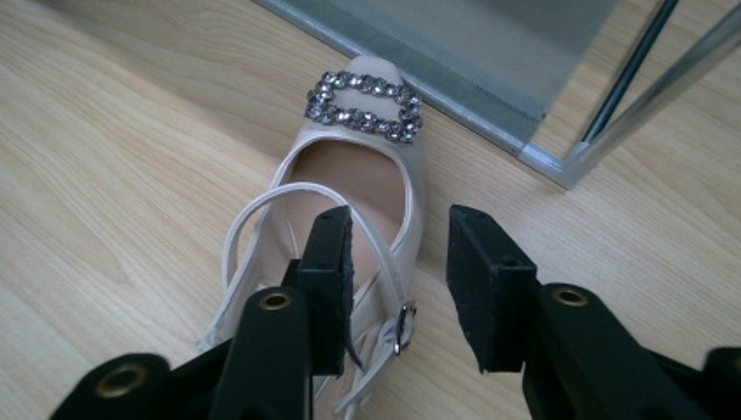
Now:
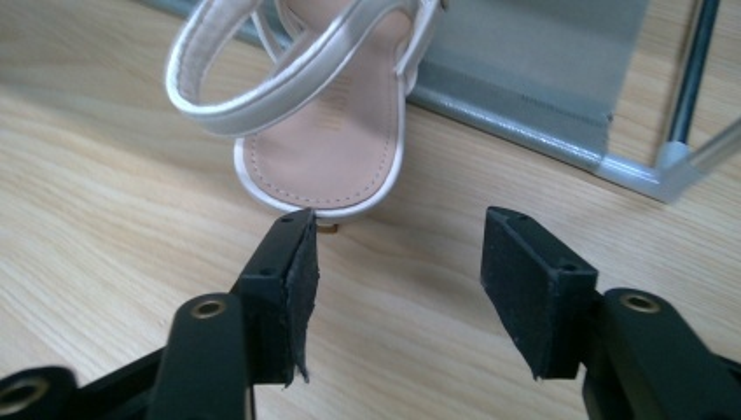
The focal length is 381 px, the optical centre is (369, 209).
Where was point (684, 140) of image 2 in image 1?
[590, 141]
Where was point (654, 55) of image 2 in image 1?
[596, 69]
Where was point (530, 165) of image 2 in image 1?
[469, 143]
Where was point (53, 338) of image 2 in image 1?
[83, 216]
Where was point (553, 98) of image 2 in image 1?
[501, 92]
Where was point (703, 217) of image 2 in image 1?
[593, 205]
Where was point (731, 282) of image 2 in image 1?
[598, 255]
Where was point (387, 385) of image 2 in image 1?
hidden
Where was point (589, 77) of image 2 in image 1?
[536, 79]
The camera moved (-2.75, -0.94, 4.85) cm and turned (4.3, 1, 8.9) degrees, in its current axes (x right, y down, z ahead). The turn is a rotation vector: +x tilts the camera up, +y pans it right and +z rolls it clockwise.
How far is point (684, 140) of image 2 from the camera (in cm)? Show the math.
In image 1: (590, 141)
Lens distortion: small
With the camera's turn undone = (590, 141) rotated by (-4.3, -1, -8.9) degrees = (568, 139)
Parallax in x = 568 - 684 = -116 px
Pixels from centre = 568 - 369 = 199 px
Depth = (focal length * move right - pixels from centre * move ahead) / parallax = (381 * (-2.75) - 199 * 4.85) / (-116) = (-1047.75 - 965.15) / (-116) = -2012.9 / (-116) = 17.4 cm
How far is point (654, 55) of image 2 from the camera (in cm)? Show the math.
In image 1: (596, 69)
Lens distortion: small
With the camera's turn undone = (596, 69) rotated by (-4.3, -1, -8.9) degrees = (560, 70)
Parallax in x = 560 - 654 = -94 px
Pixels from centre = 560 - 369 = 191 px
Depth = (focal length * move right - pixels from centre * move ahead) / parallax = (381 * (-2.75) - 191 * 4.85) / (-94) = (-1047.75 - 926.35) / (-94) = -1974.1 / (-94) = 21.0 cm
